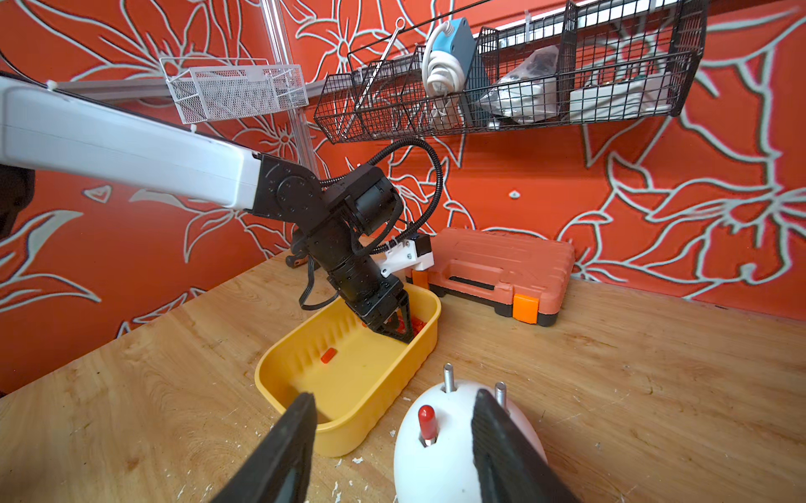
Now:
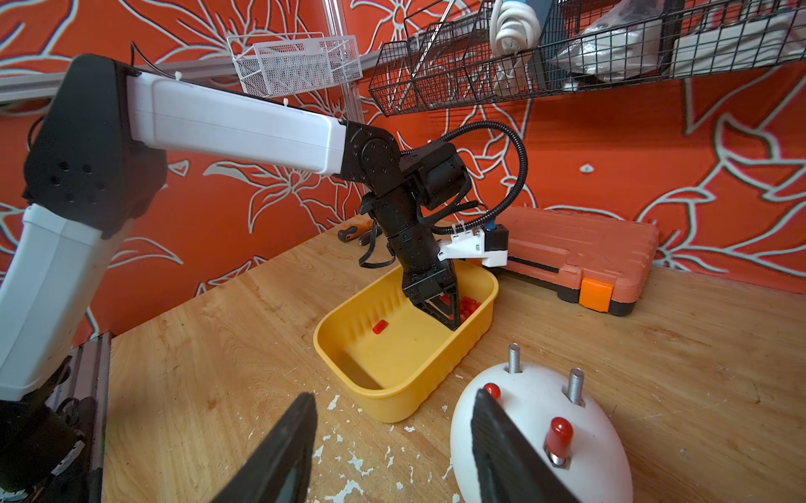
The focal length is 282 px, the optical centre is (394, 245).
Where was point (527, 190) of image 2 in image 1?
[465, 213]
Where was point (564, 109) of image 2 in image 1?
[492, 143]
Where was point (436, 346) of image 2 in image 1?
[382, 371]
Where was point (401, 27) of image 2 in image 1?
[345, 60]
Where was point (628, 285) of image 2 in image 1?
[551, 298]
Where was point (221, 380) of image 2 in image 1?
[146, 434]
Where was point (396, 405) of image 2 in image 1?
[343, 437]
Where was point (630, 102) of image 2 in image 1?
[544, 138]
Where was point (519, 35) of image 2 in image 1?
[446, 80]
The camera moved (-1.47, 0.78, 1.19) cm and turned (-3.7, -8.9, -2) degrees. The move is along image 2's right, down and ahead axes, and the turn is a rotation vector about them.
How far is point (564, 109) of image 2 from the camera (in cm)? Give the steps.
Match in image 1: (492, 143)
Lens distortion: small, but non-square pixels can throw off triangulation
Depth by eye ≈ 50.5 cm
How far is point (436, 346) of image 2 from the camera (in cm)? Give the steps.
Match in image 1: (382, 371)
Lens distortion: small, but non-square pixels can throw off triangulation
Depth by eye ≈ 39.7 cm
